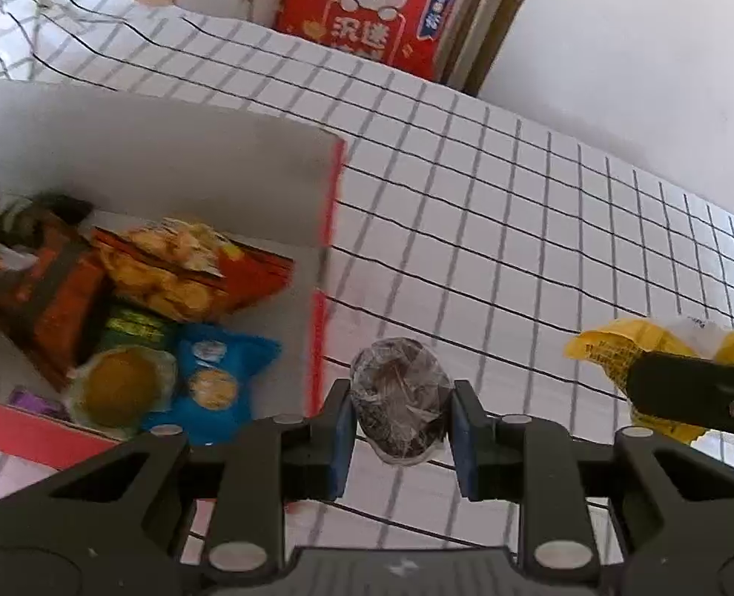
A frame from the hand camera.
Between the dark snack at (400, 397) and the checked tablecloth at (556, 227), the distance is 0.415 m.
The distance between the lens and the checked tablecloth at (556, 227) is 0.501 m.
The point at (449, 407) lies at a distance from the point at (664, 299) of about 0.440 m.
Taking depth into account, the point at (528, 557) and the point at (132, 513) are 0.054 m apart.
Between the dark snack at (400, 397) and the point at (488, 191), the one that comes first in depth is the dark snack at (400, 397).
